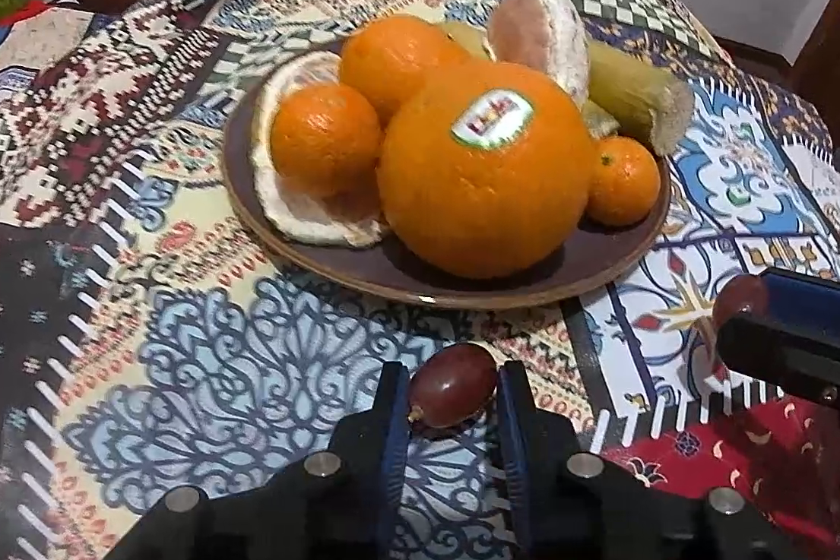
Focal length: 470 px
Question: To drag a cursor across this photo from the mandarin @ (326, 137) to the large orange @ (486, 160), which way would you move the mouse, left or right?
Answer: right

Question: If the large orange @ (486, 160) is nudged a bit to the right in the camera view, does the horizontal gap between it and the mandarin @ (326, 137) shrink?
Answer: no

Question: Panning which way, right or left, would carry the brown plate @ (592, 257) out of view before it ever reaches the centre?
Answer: left

